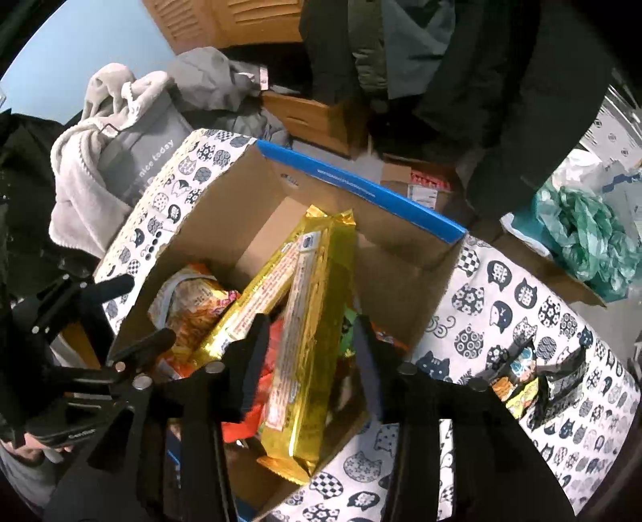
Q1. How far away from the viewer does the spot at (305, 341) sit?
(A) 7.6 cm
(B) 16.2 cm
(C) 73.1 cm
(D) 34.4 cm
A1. (B)

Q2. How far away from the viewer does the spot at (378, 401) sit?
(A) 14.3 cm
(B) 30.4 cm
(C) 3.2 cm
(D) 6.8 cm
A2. (D)

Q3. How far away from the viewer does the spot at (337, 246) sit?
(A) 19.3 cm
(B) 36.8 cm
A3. (A)

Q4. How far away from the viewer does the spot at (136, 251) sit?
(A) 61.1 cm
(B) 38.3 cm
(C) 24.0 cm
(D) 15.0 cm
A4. (B)

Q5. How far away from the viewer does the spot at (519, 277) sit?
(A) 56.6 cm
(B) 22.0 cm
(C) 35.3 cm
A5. (B)

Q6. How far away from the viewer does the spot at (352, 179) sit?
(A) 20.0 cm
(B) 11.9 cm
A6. (A)

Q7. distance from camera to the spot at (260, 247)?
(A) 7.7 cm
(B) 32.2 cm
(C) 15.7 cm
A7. (B)

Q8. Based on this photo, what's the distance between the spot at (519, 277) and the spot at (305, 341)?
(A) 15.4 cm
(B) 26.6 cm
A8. (B)

